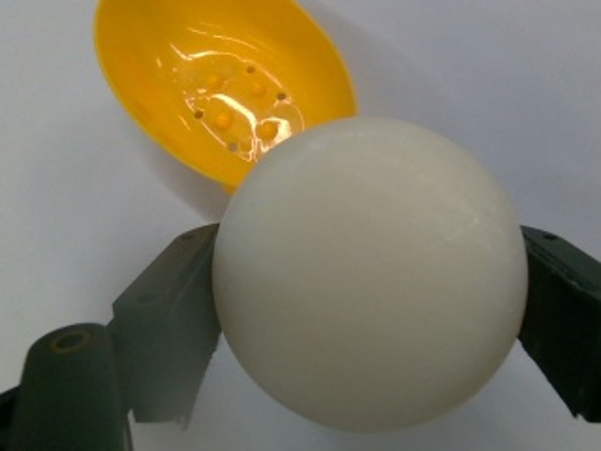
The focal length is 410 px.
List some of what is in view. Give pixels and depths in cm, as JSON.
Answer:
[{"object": "ball", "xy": [369, 273], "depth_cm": 6.6}, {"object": "bowl", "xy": [213, 85], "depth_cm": 18.3}]

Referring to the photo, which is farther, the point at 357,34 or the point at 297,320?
the point at 357,34

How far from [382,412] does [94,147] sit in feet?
0.684

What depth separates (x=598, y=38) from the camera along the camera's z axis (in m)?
0.185

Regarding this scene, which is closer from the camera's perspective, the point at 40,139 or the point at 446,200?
the point at 446,200

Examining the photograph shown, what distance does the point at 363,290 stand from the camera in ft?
0.217

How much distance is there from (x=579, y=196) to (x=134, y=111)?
0.191 m

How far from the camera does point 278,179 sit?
2.79 inches

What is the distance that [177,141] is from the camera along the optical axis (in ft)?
0.553

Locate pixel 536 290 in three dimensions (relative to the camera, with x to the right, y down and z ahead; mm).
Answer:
(48, 13, 79)

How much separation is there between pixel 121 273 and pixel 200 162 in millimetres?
79

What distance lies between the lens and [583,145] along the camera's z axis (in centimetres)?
17.6

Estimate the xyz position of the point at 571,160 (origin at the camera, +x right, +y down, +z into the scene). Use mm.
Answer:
(123, -29, 176)

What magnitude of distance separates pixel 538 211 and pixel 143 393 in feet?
0.563

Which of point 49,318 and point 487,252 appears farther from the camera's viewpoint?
point 49,318

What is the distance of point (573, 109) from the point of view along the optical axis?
18.0cm

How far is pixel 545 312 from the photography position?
3.02 inches

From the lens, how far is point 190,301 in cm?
7.5
